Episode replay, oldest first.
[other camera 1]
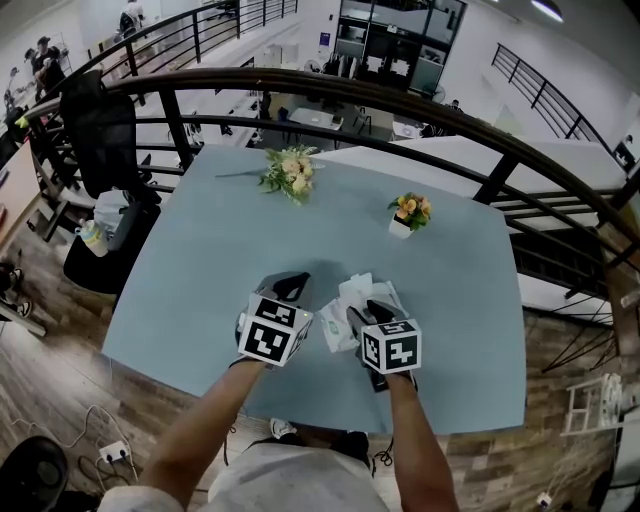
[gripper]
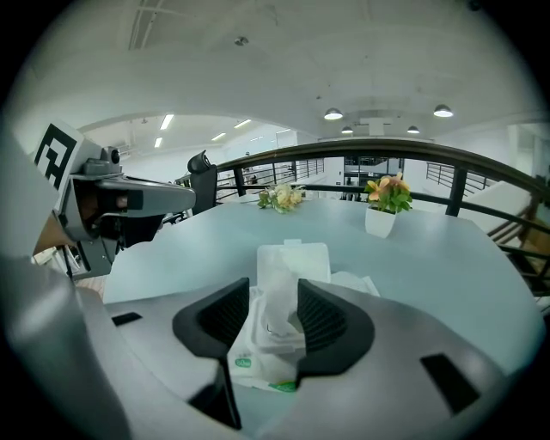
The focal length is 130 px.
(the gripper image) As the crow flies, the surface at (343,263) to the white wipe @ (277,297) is 14.7 centimeters.
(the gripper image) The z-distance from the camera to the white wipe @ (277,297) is 12.1 centimeters.
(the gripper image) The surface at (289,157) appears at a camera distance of 70.1 centimeters.
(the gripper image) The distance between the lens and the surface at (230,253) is 27.7 centimeters.
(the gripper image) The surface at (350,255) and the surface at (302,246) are 13.6 centimeters apart.
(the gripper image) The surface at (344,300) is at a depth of 6.6 centimeters.
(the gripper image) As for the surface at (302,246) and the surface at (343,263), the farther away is the surface at (343,263).
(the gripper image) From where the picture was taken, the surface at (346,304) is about 6.1 centimeters away.
